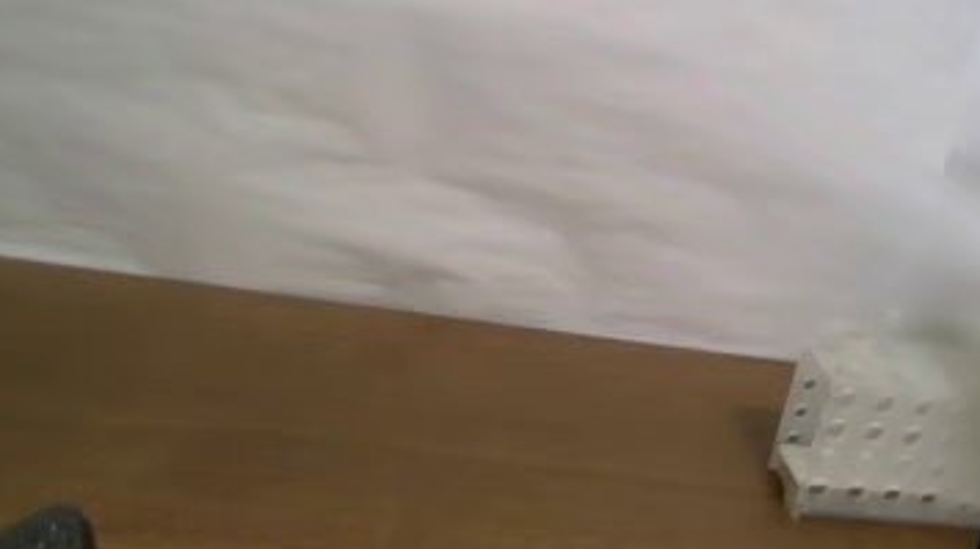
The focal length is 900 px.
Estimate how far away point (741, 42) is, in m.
0.590
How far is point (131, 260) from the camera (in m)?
0.664
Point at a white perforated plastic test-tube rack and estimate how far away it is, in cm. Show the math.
Position in the image: (937, 434)
Opposite edges: (950, 522), (959, 351)
Span in the image = √((959 - 950)² + (522 - 351)²) = 171 px
Physical span ≈ 9.8 cm
Depth = focal length × physical span / span in the image = 900 × 9.8 / 171 = 51.6 cm
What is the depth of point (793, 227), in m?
0.643
